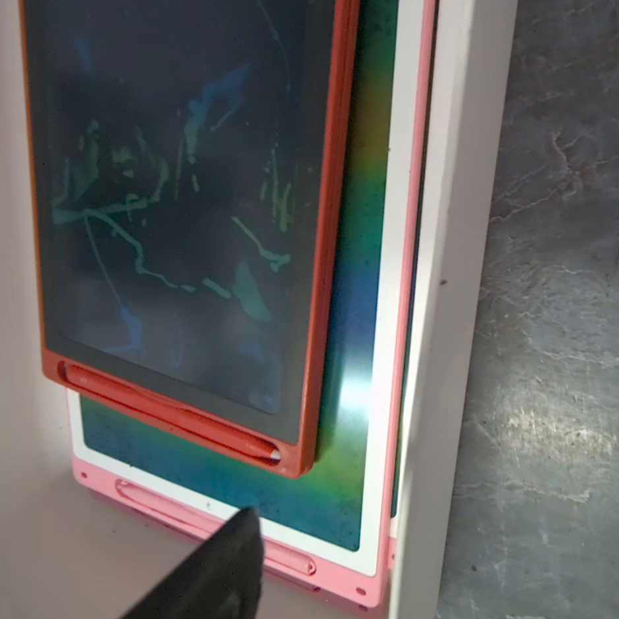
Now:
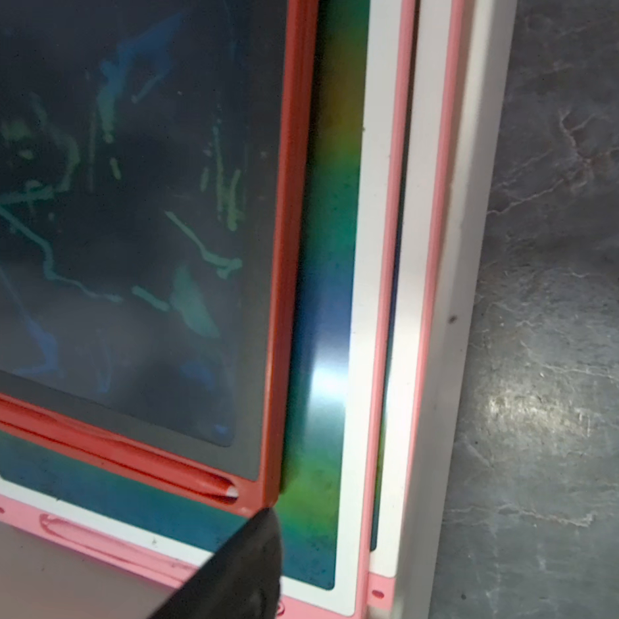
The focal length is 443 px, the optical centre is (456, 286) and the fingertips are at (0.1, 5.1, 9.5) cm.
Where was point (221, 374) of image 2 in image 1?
[271, 351]
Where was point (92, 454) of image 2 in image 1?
[164, 420]
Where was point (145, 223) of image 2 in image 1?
[216, 227]
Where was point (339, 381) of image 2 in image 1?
[366, 364]
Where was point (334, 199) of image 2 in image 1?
[365, 207]
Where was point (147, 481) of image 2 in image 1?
[207, 445]
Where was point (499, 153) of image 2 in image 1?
[500, 167]
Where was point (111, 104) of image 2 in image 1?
[195, 133]
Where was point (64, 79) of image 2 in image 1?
[161, 115]
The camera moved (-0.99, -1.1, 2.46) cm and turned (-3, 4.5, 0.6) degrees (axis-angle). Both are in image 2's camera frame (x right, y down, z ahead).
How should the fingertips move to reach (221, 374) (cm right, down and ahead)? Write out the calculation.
In image 1: (271, 351)
Lens distortion: small
Without the rotation = (271, 351) rotated by (3, -4.5, -0.6) degrees = (231, 332)
Parallax in y = 332 - 374 = -42 px
Pixels from centre = 332 - 286 = 46 px
Depth = (focal length * move down - pixels from centre * move ahead) / parallax = (443 * (-1.1) - 46 * 2.46) / (-42) = (-487.3 - 113.16) / (-42) = -600.46 / (-42) = 14.3 cm
Right of the camera = (x - centre x) * depth / focal length = (221 - 456) * 14.3 / 443 = -7.6 cm
Down from the camera = (y - centre y) * depth / focal length = (374 - 286) * 14.3 / 443 = 2.8 cm
From the fingertips = (right, down, depth) - fingertips = (-7.6, 2.8, 14.3) - (0.1, 5.1, 9.5) = (-7.7, -2.3, 4.8) cm
Between the fingers? no
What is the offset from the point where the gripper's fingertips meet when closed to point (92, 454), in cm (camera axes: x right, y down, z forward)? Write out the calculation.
In image 1: (164, 420)
Lens distortion: small
Without the rotation = (164, 420) rotated by (3, -4.5, -0.6) degrees = (118, 405)
Parallax in y = 405 - 454 = -49 px
Pixels from centre = 405 - 286 = 119 px
Depth = (focal length * move down - pixels from centre * move ahead) / parallax = (443 * (-1.1) - 119 * 2.46) / (-49) = (-487.3 - 292.74) / (-49) = -780.04 / (-49) = 15.9 cm
Right of the camera: about -13.1 cm
Down from the camera: about 5.6 cm
From the fingertips = (right, down, depth) - fingertips = (-13.1, 5.6, 15.9) - (0.1, 5.1, 9.5) = (-13.2, 0.5, 6.4) cm
Between the fingers? no
